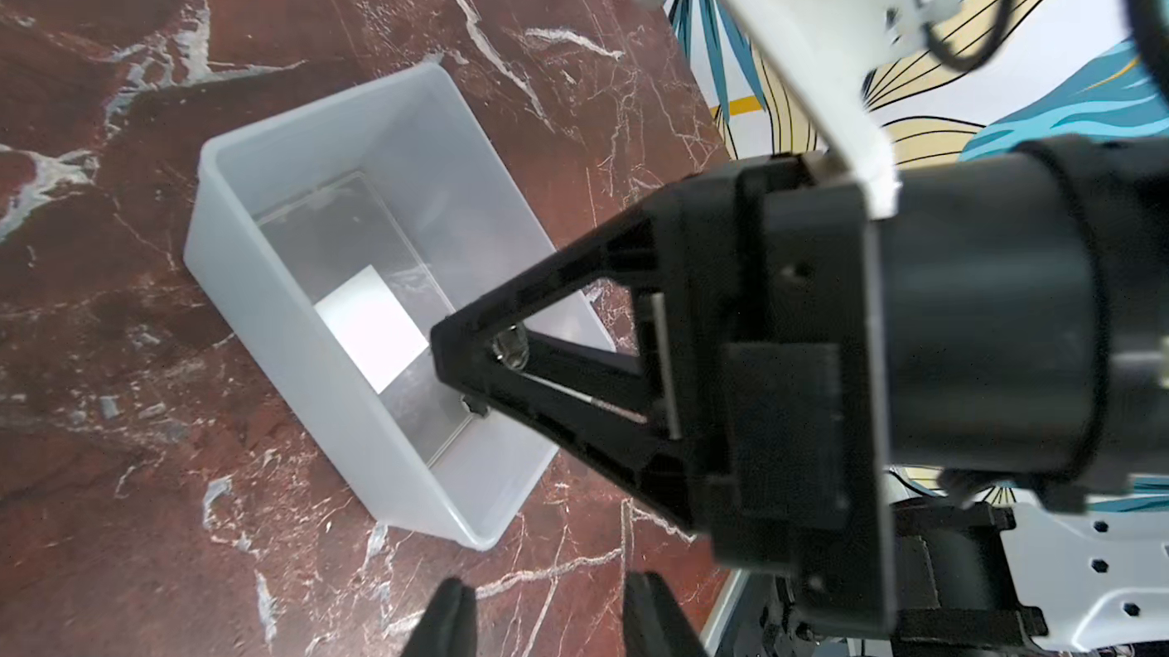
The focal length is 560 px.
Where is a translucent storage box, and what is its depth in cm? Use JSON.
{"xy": [360, 214], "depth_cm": 26.5}
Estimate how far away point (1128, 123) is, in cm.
45.6
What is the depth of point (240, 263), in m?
0.17
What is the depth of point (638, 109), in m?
0.49
